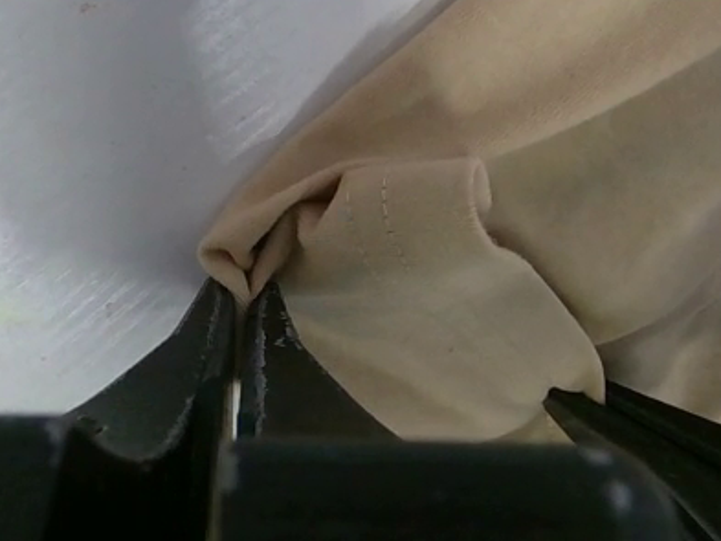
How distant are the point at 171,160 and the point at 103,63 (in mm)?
23

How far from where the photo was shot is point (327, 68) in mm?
128

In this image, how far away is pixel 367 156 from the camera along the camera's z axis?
13.8cm

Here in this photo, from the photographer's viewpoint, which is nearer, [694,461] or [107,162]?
[107,162]

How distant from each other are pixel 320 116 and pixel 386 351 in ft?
0.209

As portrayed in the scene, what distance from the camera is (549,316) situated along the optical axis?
18.0 centimetres

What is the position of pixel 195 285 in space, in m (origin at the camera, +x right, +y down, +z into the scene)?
(-0.035, 0.003, 0.149)

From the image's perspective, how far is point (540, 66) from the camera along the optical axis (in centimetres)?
14.0

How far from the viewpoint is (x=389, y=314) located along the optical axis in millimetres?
162

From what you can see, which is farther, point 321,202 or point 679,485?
point 679,485

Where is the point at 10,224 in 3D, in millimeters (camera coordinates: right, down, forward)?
(-63, -8, 124)

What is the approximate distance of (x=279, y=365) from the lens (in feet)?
0.319

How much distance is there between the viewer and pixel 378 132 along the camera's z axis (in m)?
0.136

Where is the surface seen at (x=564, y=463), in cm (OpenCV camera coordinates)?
(0.9, 0.9, 3.5)

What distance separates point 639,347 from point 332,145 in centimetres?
11.9

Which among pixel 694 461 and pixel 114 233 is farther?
pixel 694 461

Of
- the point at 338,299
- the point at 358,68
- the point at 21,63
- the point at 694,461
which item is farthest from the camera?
the point at 694,461

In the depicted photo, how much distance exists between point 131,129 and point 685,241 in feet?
0.440

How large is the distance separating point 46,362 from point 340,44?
0.089m

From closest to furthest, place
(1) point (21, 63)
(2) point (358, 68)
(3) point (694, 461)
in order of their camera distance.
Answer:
(1) point (21, 63), (2) point (358, 68), (3) point (694, 461)

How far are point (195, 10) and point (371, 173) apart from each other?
45 millimetres

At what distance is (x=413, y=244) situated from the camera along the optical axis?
0.144 m

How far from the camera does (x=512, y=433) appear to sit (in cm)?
21.1
